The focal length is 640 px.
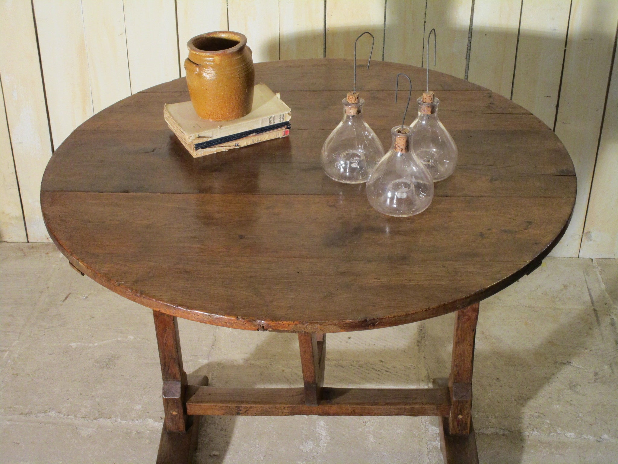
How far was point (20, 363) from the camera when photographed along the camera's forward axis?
69.2 inches

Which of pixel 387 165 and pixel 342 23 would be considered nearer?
pixel 387 165

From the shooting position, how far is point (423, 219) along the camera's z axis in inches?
40.3

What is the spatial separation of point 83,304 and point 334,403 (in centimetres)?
93

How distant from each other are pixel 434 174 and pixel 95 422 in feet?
3.45

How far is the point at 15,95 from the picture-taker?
6.54ft

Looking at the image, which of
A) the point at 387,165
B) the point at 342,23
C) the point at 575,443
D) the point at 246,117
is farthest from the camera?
the point at 342,23

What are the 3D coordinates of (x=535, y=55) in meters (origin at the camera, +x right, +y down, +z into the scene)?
(0.66, -0.51, 1.86)

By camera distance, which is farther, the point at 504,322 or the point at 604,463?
the point at 504,322

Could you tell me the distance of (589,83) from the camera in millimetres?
1877

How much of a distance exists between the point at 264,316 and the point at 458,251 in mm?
310

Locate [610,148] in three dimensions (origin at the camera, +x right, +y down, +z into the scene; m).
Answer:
(0.92, -0.26, 1.96)

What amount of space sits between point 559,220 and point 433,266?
0.79 ft

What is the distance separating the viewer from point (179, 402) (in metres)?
1.43

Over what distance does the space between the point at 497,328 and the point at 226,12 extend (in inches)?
47.1

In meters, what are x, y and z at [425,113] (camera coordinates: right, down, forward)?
(0.21, -0.21, 1.14)

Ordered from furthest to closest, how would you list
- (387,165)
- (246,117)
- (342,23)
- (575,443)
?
(342,23) → (575,443) → (246,117) → (387,165)

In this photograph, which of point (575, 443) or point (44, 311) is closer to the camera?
point (575, 443)

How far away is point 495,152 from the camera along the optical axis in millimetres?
1210

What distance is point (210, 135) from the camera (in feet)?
3.98

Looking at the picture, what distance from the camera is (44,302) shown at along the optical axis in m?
1.97

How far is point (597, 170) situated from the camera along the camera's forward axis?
6.57 ft

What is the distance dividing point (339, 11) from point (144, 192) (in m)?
1.00
